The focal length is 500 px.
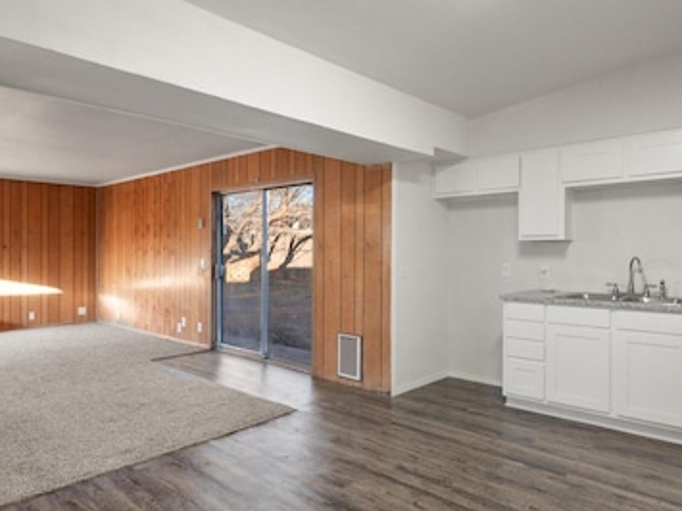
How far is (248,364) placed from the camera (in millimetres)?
5777

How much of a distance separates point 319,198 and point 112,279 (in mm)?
5182

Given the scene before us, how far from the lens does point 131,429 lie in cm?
358

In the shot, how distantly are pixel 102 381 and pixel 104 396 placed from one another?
567mm

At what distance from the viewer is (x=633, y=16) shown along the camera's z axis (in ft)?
10.8

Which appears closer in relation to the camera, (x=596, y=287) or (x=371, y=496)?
(x=371, y=496)

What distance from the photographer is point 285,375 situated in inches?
208

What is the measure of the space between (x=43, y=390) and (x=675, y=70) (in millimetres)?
5924

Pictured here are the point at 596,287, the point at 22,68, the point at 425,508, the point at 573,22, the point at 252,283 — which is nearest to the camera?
the point at 22,68

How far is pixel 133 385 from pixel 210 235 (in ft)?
8.12

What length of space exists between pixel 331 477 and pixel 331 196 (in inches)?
116

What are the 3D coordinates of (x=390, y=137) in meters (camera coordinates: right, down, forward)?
(0.37, -0.93, 3.96)

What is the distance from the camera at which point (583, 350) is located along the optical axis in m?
3.94

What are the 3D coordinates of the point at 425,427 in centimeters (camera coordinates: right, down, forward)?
(61, 129, 380)

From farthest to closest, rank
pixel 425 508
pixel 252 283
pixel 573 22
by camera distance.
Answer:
pixel 252 283 → pixel 573 22 → pixel 425 508

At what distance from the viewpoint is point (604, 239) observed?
4.44 meters

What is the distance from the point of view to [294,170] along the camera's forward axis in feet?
18.0

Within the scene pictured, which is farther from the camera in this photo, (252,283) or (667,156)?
(252,283)

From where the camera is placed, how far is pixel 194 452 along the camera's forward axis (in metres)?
3.23

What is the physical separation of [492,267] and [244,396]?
2707 millimetres

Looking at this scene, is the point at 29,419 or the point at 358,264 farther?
the point at 358,264

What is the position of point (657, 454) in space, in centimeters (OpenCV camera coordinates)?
(205, 130, 343)

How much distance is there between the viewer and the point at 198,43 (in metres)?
2.60
